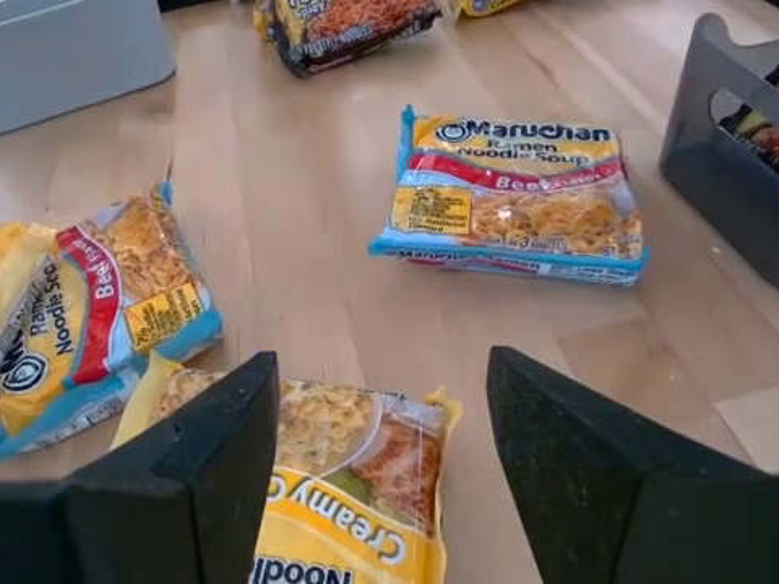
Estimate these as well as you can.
Input: to point at the dark bin at pixel x=773, y=154 how must the gripper move in left right and up down
No need to be exact.
Output: Right 19cm and up 3cm.
Input: Would moving the gripper 35cm in its pointing direction leave it still before the dark bin at pixel x=773, y=154? (yes/no)
Output: No.
